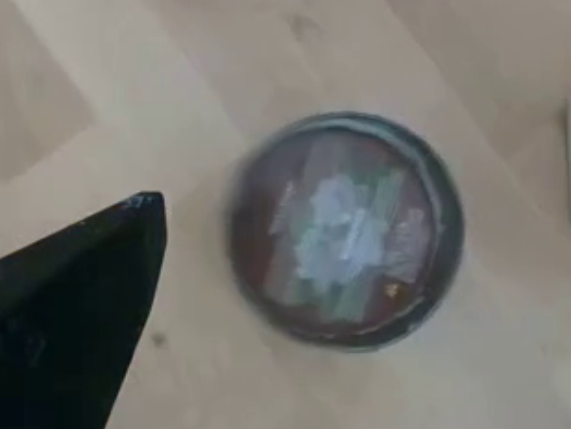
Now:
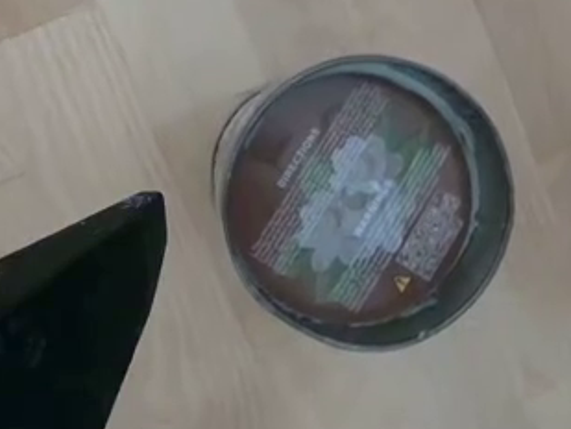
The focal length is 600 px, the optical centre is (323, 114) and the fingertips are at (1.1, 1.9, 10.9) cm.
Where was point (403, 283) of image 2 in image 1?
[393, 290]
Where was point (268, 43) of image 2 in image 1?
[245, 116]
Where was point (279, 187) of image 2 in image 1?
[273, 234]
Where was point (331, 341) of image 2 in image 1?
[342, 348]
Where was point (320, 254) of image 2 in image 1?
[319, 281]
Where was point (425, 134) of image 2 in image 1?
[382, 163]
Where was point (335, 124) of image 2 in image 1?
[306, 174]
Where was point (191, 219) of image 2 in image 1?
[212, 278]
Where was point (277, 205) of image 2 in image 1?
[274, 249]
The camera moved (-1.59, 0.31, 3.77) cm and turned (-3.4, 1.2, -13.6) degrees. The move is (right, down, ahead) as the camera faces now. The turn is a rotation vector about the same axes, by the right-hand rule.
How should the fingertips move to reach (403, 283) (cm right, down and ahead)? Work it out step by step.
In image 1: (393, 290)
Lens distortion: small
Corrected for the turn = (393, 290) rotated by (3.4, -1.2, 13.6) degrees = (341, 262)
Disparity in x = 341 - 403 = -62 px
Pixels from centre = 341 - 323 = 18 px
Depth = (focal length · move right - pixels from centre · move ahead) / disparity = (600 · (-1.59) - 18 · 3.77) / (-62) = (-954 - 67.86) / (-62) = -1021.86 / (-62) = 16.5 cm
Right of the camera = (x - centre x) · depth / focal length = (403 - 323) · 16.5 / 600 = 2.2 cm
Down from the camera = (y - centre y) · depth / focal length = (283 - 114) · 16.5 / 600 = 4.6 cm
Offset = (right, down, depth) - fingertips = (2.2, 4.6, 16.5) - (1.1, 1.9, 10.9) = (1.1, 2.7, 5.6) cm
Would the fingertips close on that exact spot? no
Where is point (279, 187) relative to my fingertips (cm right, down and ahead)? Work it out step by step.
In image 1: (273, 234)
Lens distortion: small
Corrected for the turn = (273, 234) rotated by (3.4, -1.2, 13.6) degrees = (238, 182)
Disparity in x = 238 - 279 = -41 px
Pixels from centre = 238 - 323 = -85 px
Depth = (focal length · move right - pixels from centre · move ahead) / disparity = (600 · (-1.59) - (-85) · 3.77) / (-41) = (-954 - (-320.45)) / (-41) = -633.55 / (-41) = 15.5 cm
Right of the camera = (x - centre x) · depth / focal length = (279 - 323) · 15.5 / 600 = -1.1 cm
Down from the camera = (y - centre y) · depth / focal length = (187 - 114) · 15.5 / 600 = 1.9 cm
Offset = (right, down, depth) - fingertips = (-1.1, 1.9, 15.5) - (1.1, 1.9, 10.9) = (-2.2, 0.0, 4.6) cm
Would the fingertips close on that exact spot? no
